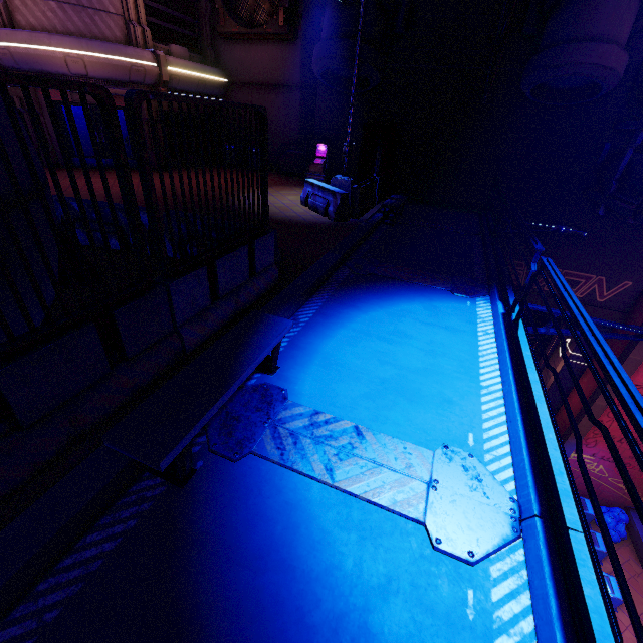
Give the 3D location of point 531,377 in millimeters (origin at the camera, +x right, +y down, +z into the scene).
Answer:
(2800, 742, 4277)

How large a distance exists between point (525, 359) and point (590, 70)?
391 inches

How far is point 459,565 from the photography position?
2486 millimetres

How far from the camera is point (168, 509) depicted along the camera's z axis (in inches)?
105

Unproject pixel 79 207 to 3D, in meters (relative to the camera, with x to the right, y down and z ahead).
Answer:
(-2.02, -0.95, 2.69)

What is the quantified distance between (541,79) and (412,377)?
1119 centimetres

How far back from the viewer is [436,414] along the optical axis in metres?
3.79

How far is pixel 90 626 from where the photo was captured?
6.70 feet

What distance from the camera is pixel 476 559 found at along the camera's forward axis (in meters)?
2.50

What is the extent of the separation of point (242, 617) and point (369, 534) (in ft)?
3.47

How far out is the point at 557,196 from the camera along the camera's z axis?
42.0 feet

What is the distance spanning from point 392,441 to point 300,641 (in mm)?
1771

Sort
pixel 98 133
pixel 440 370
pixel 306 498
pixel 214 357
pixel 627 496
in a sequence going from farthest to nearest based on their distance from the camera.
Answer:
pixel 627 496 → pixel 98 133 → pixel 440 370 → pixel 214 357 → pixel 306 498

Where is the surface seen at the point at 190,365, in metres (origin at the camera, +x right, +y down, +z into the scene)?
(-1.31, 0.44, 3.22)

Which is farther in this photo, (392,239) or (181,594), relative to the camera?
(392,239)

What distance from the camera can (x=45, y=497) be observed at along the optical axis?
254 centimetres

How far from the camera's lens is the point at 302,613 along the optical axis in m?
2.17

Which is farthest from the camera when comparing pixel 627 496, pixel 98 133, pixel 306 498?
pixel 627 496

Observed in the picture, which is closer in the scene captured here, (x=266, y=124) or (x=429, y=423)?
(x=429, y=423)

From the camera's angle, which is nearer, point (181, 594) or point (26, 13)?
point (181, 594)

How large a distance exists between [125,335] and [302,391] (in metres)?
2.03

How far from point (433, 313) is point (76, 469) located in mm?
5353

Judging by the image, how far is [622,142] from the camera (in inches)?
454
